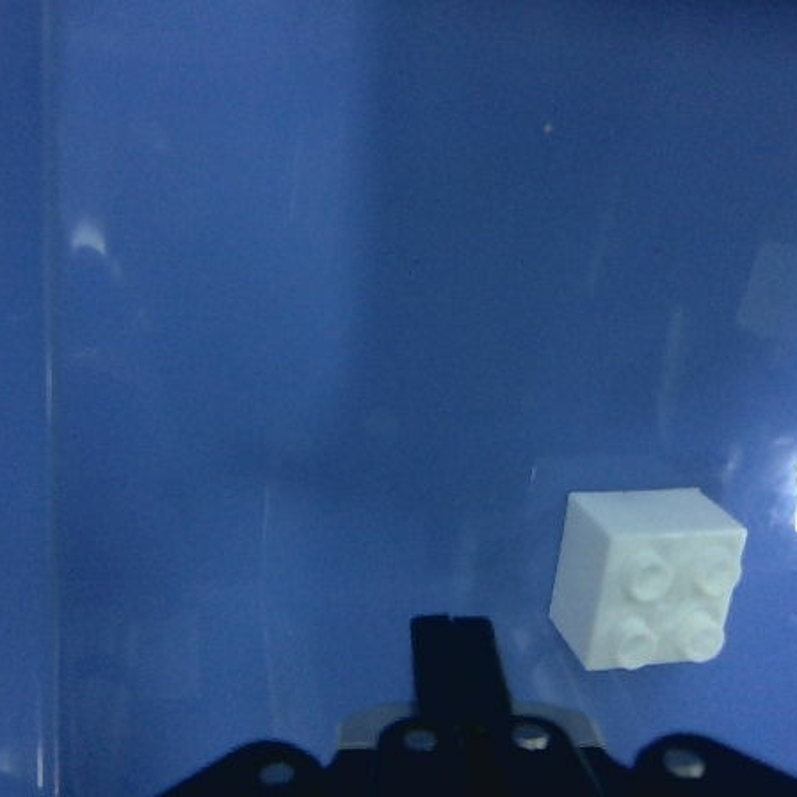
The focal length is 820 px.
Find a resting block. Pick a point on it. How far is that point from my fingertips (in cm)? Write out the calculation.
Where the fingertips would meet: pixel (449, 669), depth ≈ 16.0 cm
Resting block: pixel (648, 573), depth ≈ 16.8 cm
Forward = object depth - fingertip depth = 16.8 - 16.0 = 0.8 cm
Right of the fingertips ≈ 4.1 cm
Down from the fingertips ≈ -1.7 cm
Distance = √(forward² + right² + down²) = √(0.8² + 4.1² + (-1.7)²) = 4.5 cm
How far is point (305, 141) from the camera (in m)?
0.145
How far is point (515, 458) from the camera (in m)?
0.176
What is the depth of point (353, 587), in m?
0.177
